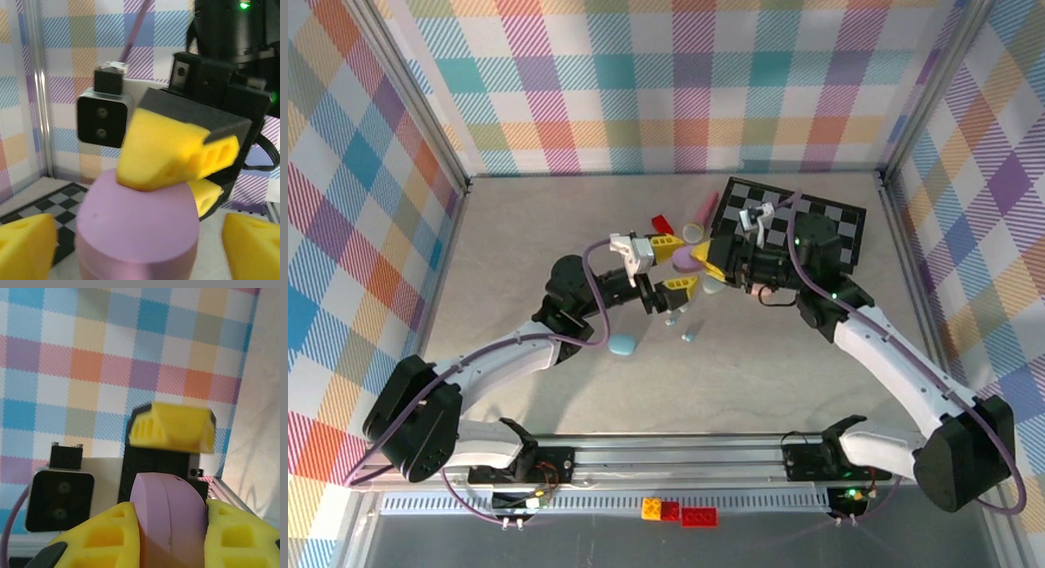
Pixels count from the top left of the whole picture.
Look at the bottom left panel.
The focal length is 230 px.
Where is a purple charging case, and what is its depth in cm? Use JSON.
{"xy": [169, 513], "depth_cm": 7.4}
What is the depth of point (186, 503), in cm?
7.9
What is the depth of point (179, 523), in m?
0.07
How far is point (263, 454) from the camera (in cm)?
55.3
